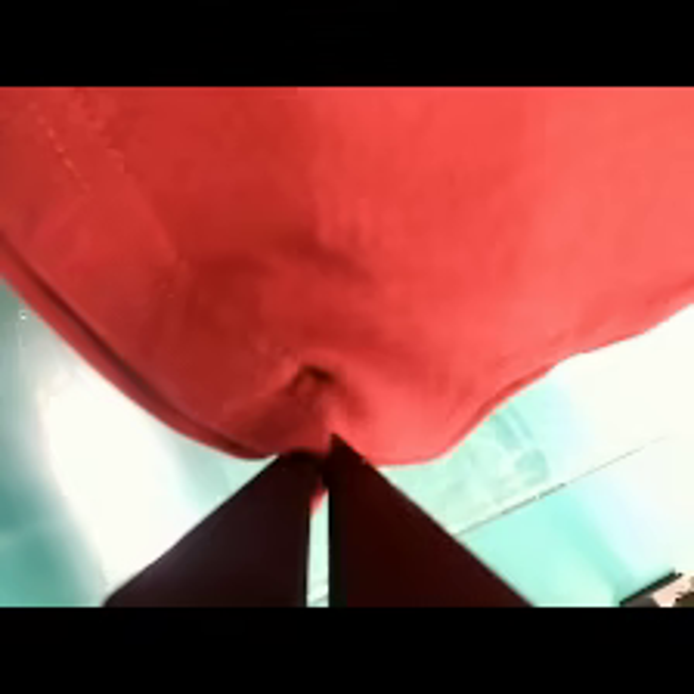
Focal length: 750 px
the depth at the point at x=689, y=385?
approximately 9.6 in
